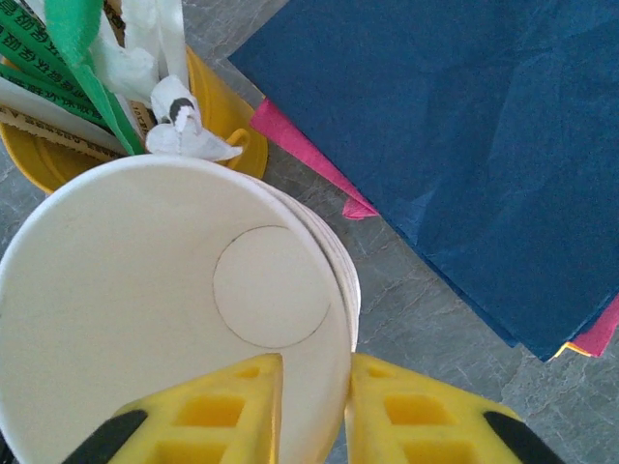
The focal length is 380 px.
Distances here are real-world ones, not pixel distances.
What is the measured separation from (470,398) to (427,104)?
155 mm

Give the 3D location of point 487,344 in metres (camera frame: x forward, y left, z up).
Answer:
(0.244, -0.113, -0.075)

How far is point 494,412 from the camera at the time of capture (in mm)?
63

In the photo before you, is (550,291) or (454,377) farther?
(454,377)

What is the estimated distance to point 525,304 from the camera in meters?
0.177

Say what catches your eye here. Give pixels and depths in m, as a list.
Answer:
- top cup (145, 338): 0.133 m

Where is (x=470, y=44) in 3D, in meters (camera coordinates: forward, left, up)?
(0.187, -0.078, 0.092)

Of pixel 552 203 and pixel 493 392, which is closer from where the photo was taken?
pixel 552 203

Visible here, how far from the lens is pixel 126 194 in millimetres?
97

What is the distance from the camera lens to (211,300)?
179 millimetres

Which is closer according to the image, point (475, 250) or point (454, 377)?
point (475, 250)

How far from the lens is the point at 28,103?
16.8 centimetres

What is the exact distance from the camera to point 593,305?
0.565 ft

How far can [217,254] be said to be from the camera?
0.588 feet

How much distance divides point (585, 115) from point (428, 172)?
0.078 meters

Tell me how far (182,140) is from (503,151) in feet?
0.513

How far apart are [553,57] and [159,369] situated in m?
0.223

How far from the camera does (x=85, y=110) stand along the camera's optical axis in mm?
193
